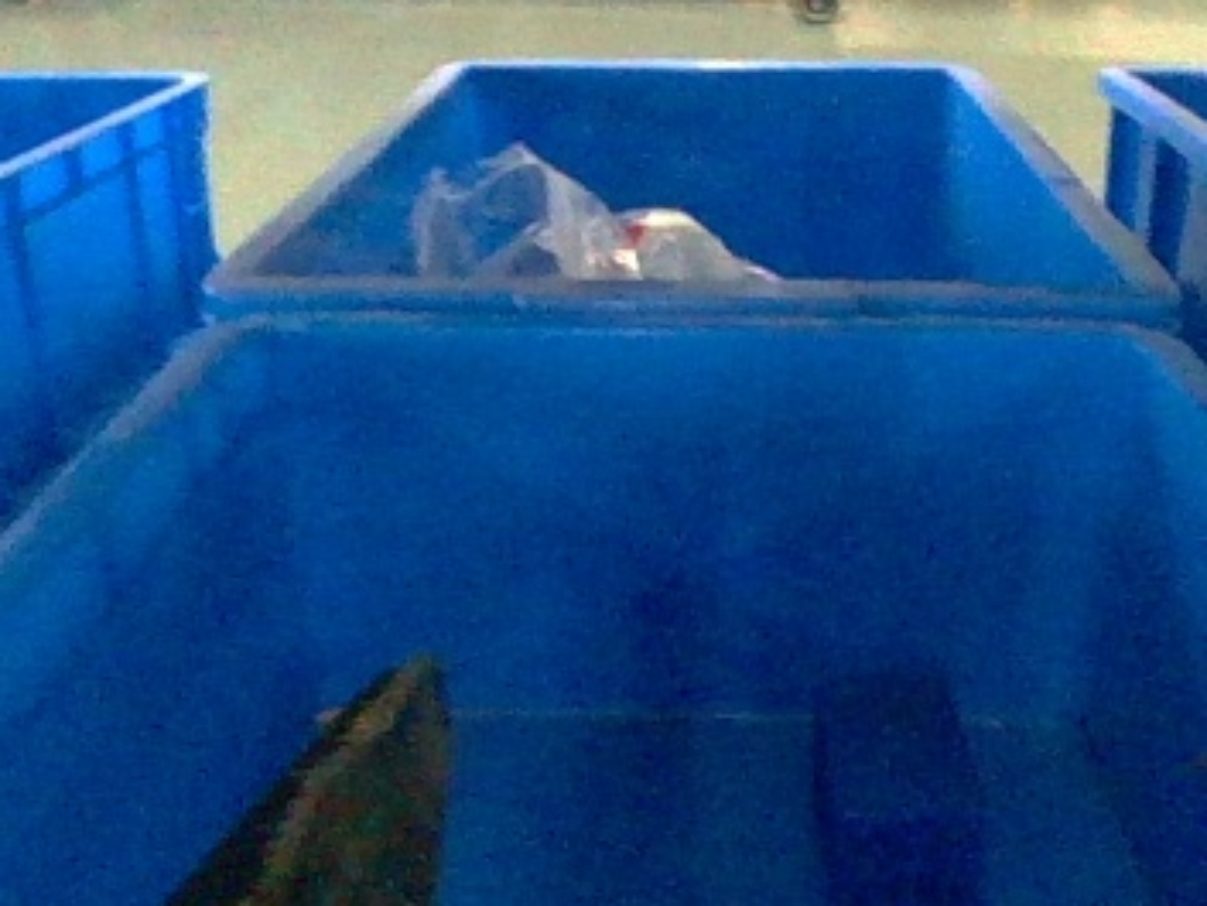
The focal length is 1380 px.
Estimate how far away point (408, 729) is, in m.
0.09
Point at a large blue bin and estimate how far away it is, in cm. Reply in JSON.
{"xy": [945, 217], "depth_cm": 86.4}
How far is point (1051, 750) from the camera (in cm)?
49.0
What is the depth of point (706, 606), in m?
0.50
